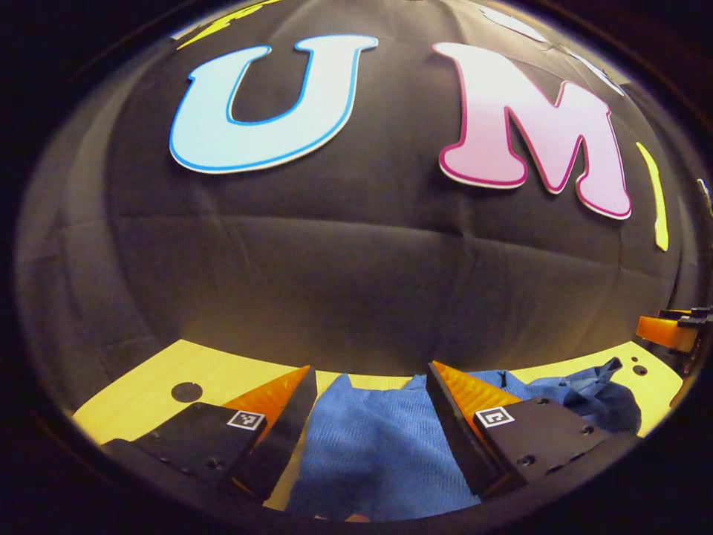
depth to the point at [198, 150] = 260 mm
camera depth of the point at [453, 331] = 315 mm
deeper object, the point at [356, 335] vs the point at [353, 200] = the point at [356, 335]
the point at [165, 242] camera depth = 321 mm
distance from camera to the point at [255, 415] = 69 mm
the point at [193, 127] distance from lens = 247 mm
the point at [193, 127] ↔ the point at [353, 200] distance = 309 mm
